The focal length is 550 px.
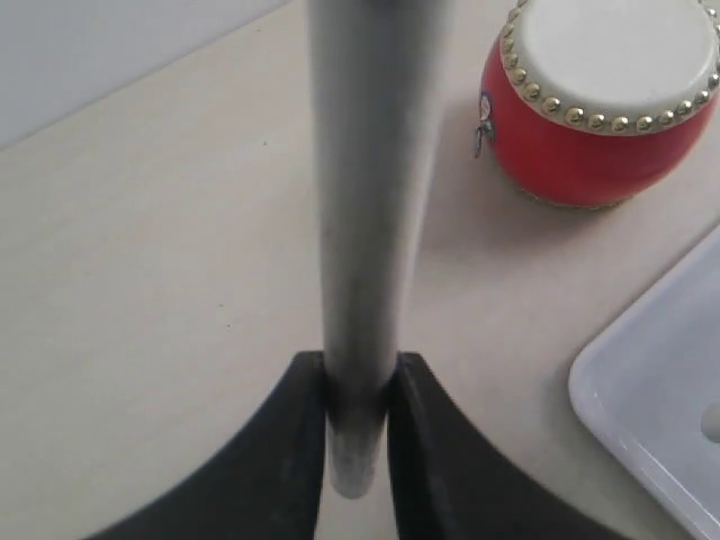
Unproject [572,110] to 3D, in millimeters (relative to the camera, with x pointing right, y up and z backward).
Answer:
(116, 73, -302)

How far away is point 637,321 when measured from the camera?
1.140ft

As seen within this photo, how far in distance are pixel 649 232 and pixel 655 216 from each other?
1.3cm

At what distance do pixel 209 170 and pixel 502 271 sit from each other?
0.775 feet

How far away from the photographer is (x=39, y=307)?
1.330 ft

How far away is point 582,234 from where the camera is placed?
37.8cm

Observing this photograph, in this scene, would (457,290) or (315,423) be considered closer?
(315,423)

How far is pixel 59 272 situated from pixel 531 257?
34.2 cm

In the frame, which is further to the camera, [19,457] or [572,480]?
[19,457]

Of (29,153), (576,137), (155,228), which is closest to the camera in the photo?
(576,137)

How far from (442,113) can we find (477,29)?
0.088m

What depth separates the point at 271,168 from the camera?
431mm

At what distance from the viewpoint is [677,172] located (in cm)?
38.9

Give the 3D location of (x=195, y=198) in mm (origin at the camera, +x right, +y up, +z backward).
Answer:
(-126, 36, -428)

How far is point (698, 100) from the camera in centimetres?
29.6

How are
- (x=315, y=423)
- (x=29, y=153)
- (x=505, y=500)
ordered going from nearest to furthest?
(x=505, y=500) < (x=315, y=423) < (x=29, y=153)

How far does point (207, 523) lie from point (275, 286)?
33.2cm

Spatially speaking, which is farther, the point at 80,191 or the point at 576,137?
the point at 80,191

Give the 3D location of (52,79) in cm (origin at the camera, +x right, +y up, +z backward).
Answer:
(-24.4, 13.2, -44.8)

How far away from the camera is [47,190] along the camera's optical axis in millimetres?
448

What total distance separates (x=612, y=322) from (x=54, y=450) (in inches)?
14.40

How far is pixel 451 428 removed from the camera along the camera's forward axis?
8.6 cm

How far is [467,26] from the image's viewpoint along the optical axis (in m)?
0.466
